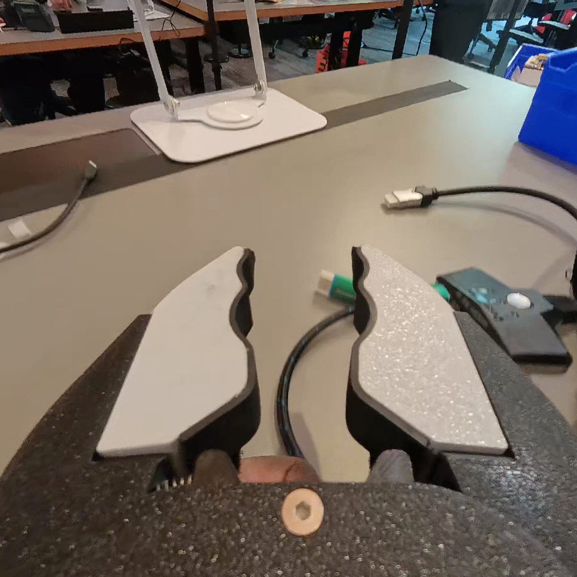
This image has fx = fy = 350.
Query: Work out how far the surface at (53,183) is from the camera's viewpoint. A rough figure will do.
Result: 0.35 meters.
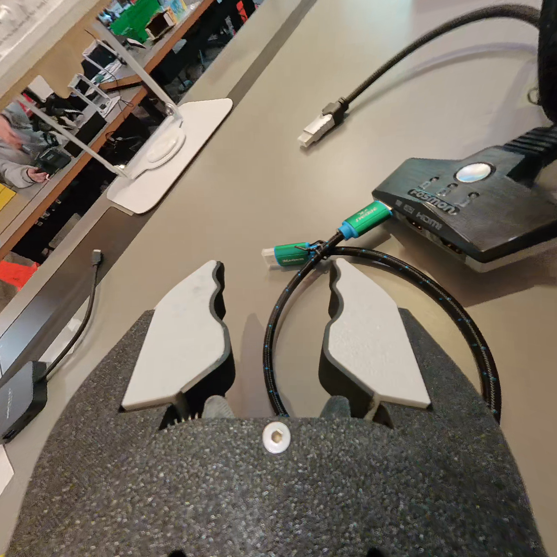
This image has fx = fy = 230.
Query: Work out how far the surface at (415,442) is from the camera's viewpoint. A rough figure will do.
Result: 0.05 meters.
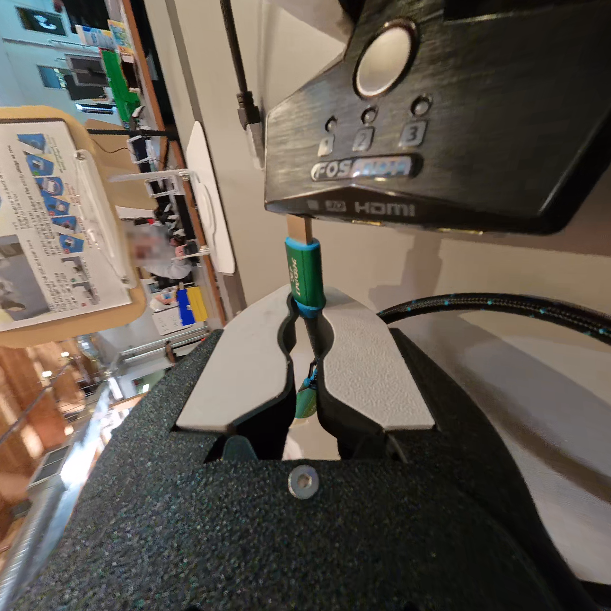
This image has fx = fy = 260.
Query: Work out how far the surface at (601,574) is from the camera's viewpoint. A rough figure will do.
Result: 0.10 meters.
